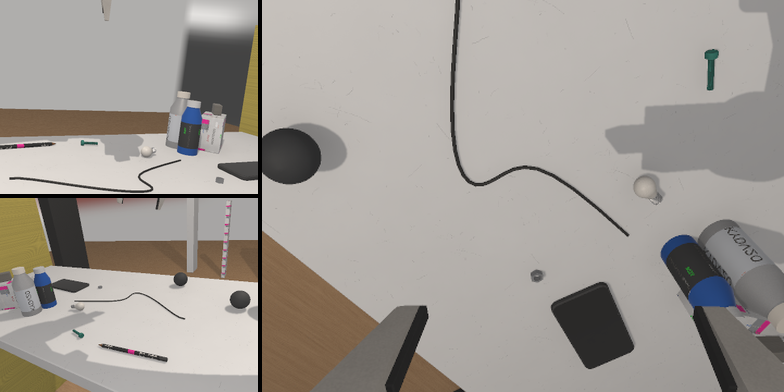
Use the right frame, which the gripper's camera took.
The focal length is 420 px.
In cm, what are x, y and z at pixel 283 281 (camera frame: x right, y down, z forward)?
(-71.1, 25.4, 130.3)

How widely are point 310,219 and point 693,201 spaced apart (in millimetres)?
386

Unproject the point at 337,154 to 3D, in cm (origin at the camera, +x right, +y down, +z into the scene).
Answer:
(-15.4, -3.5, 36.1)

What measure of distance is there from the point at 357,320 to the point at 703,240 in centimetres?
128.1

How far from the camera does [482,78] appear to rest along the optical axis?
344 mm

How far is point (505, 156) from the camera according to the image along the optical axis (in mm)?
386

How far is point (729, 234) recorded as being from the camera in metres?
0.46

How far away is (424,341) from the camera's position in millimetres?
506

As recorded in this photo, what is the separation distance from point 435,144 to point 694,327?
452 mm

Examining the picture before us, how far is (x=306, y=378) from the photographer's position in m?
1.55

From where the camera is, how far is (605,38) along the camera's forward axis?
34.0 centimetres

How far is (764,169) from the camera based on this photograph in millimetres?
444

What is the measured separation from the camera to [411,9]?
1.014 feet

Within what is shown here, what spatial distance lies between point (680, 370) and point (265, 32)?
2.198ft

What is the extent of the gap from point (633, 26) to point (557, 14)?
6.5 centimetres

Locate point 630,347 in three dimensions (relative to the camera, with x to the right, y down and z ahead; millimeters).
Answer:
(151, 211, 572)

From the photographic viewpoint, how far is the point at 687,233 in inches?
18.87
